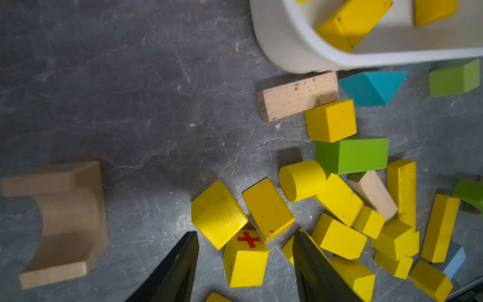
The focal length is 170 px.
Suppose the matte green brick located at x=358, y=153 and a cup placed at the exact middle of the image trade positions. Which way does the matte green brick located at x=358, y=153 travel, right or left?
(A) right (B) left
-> B
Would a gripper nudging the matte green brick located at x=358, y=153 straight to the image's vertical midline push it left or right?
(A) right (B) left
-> B
